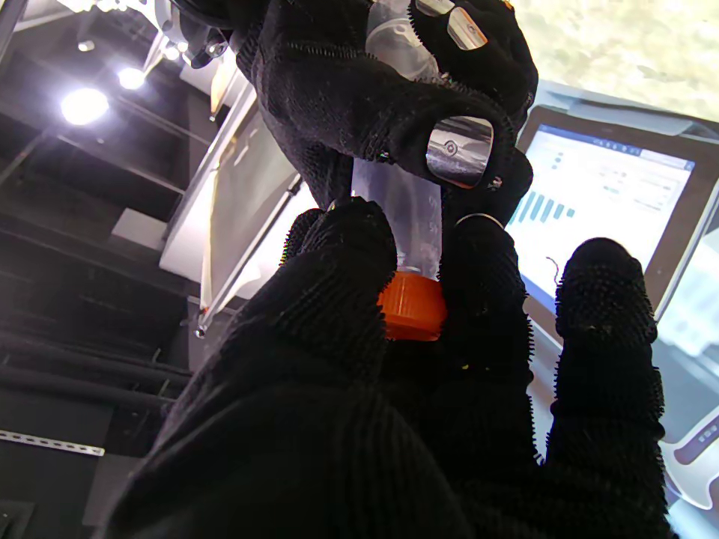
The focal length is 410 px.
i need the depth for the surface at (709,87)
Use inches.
15.7

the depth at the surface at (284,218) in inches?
57.2

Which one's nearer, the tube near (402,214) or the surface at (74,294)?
tube near (402,214)

